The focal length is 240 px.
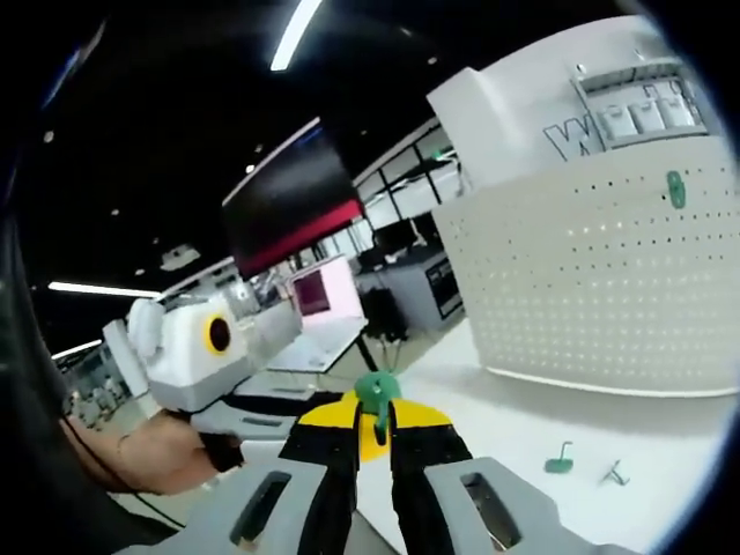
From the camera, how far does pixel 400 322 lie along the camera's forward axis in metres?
2.82

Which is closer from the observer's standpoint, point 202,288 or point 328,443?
point 328,443

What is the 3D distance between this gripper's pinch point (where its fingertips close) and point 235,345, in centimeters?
11.2

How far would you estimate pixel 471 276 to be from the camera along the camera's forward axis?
1.401 ft

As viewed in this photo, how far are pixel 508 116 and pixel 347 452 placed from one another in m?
2.89

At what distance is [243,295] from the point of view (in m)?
4.98

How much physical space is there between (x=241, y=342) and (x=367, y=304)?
106.80 inches

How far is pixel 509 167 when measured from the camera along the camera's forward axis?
6.759 ft

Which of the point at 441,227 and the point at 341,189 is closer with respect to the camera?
the point at 441,227

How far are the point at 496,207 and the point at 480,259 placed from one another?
0.10 meters

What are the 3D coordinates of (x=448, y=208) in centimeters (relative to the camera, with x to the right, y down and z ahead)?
(12.8, -13.5, 40.0)

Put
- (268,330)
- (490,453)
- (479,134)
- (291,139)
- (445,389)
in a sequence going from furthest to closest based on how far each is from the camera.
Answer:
(268,330) > (479,134) > (291,139) > (445,389) > (490,453)

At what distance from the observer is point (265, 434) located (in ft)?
0.34

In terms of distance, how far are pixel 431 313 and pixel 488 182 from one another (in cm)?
158.9

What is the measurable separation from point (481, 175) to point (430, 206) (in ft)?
5.68

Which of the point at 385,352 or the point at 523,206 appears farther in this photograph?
the point at 385,352

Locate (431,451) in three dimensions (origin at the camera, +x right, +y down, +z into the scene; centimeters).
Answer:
(1.8, 5.1, 6.2)

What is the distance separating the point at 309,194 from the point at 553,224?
615 mm

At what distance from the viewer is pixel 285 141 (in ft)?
2.07

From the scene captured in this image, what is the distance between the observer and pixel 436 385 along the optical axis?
523 mm

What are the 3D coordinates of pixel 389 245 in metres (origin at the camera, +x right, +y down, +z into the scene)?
(0.180, -0.496, 2.971)

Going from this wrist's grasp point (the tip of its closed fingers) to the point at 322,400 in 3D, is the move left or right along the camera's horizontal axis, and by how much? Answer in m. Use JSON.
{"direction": "left", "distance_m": 0.048}

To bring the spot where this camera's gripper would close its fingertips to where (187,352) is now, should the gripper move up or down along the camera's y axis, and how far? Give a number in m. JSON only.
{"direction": "up", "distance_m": 0.017}

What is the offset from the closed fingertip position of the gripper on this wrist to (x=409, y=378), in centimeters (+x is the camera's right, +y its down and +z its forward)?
(8.0, 18.3, 47.1)

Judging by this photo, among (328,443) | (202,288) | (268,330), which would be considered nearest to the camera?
(328,443)

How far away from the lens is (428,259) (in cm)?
247.4

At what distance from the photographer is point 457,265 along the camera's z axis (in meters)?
0.44
